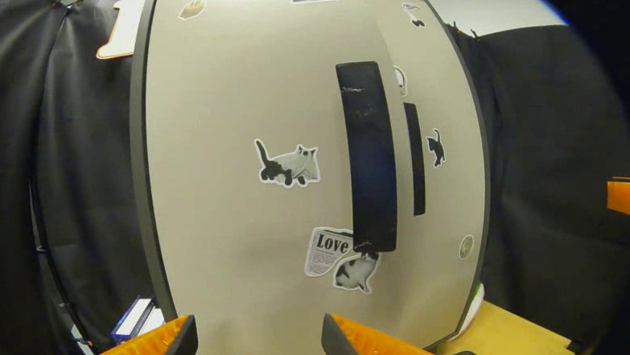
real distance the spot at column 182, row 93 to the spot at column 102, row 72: 54.2 cm
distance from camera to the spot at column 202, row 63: 21.3 cm
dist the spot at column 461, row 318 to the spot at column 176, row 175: 55.4 cm
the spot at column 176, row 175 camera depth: 21.2 cm
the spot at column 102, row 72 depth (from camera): 45.8 cm
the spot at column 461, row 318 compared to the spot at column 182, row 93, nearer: the spot at column 182, row 93
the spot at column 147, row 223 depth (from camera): 20.6 cm
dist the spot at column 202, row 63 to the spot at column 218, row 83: 3.2 cm
